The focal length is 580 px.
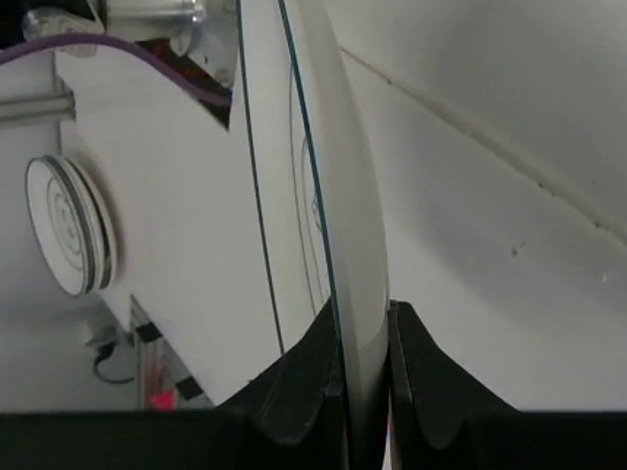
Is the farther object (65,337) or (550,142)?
(65,337)

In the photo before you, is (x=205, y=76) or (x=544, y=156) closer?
(x=544, y=156)

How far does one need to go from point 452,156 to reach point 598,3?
0.118 meters

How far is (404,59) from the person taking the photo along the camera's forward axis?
346 mm

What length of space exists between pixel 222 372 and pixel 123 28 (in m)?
0.407

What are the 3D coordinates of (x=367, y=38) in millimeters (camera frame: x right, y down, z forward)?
(35, -126, 364)

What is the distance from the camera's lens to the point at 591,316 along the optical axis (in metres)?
0.295

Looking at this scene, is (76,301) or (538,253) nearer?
(538,253)

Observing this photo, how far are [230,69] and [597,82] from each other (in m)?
0.308

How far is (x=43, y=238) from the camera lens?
35.33 inches

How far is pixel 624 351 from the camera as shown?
0.285 metres

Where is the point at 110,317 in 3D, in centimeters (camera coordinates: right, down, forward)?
(-43.1, 17.6, 128.7)

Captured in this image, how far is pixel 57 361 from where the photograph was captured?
4.203 ft

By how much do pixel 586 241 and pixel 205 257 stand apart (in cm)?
44.5

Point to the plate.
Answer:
(317,187)

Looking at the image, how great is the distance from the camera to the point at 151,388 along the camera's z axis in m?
0.885

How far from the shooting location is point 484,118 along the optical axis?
314 millimetres

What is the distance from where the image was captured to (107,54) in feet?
2.240
